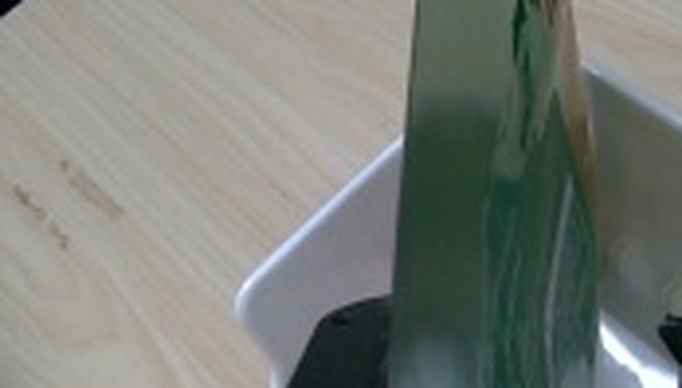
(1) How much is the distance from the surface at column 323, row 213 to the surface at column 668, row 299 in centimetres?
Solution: Around 12.6 centimetres.
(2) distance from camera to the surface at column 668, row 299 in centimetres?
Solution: Around 28.1 centimetres.
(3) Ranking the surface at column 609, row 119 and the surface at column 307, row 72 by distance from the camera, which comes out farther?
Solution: The surface at column 307, row 72.
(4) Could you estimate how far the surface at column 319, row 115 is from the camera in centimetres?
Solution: Around 39.6 centimetres.
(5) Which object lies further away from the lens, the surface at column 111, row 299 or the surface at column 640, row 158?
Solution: The surface at column 111, row 299.
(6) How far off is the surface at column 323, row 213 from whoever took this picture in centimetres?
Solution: Around 24.6 centimetres.
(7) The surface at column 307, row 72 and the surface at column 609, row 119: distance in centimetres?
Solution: Around 18.8 centimetres.
